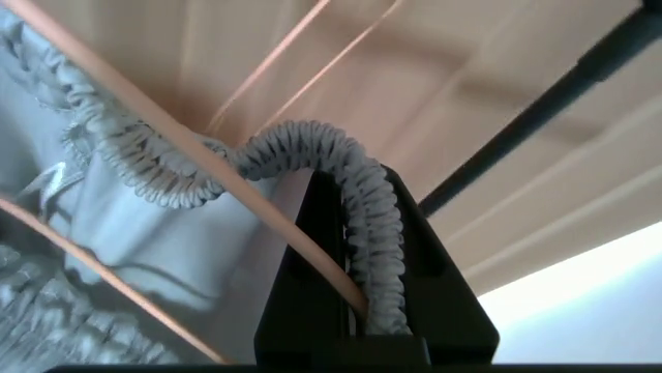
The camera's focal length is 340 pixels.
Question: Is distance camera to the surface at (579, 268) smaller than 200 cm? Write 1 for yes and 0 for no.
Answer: 1

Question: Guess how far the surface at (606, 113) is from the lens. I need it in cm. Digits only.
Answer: 52.0

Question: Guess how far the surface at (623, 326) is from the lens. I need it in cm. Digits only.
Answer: 81.1

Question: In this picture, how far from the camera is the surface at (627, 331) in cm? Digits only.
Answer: 80.5

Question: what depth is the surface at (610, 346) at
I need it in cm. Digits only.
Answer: 82.9

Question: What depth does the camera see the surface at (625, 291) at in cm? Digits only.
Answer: 81.5

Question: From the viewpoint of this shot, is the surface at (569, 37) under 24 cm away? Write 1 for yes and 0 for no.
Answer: 0

